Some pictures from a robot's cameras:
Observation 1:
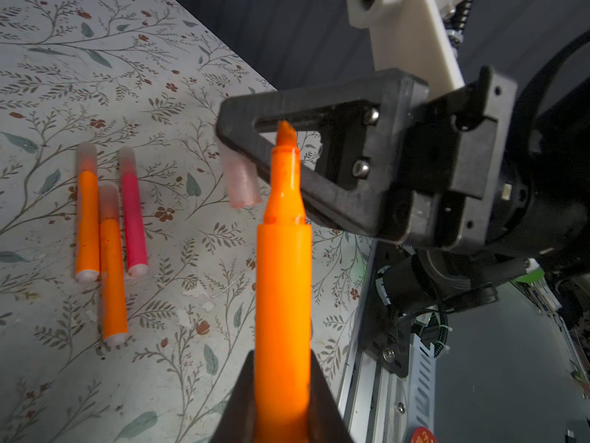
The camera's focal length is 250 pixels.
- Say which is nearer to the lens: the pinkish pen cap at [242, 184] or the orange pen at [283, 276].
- the orange pen
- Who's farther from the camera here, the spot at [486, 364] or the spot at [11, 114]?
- the spot at [486, 364]
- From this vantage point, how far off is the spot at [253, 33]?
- about 0.531m
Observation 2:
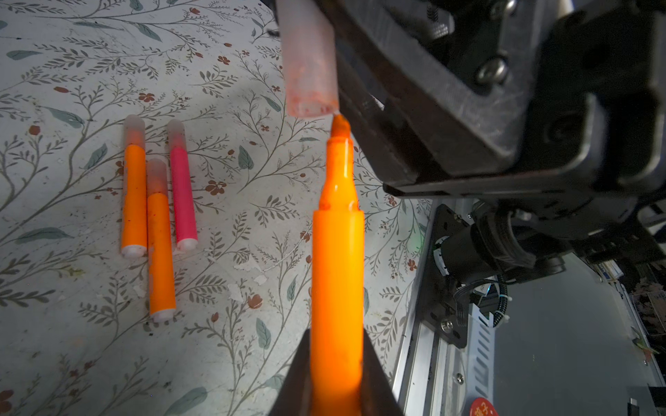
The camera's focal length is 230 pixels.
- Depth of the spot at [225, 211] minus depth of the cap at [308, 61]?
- about 0.174m
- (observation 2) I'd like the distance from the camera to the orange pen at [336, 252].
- about 0.065m
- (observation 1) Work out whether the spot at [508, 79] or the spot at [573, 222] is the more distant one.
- the spot at [573, 222]
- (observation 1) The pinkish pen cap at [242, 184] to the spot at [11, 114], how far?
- about 0.283m
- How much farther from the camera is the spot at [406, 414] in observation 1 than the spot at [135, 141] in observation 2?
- 0.074m
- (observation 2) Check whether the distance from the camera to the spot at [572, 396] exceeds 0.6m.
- no
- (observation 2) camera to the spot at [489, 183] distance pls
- about 0.079m
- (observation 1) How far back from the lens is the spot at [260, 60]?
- about 0.558m
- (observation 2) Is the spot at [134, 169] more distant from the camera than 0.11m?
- yes
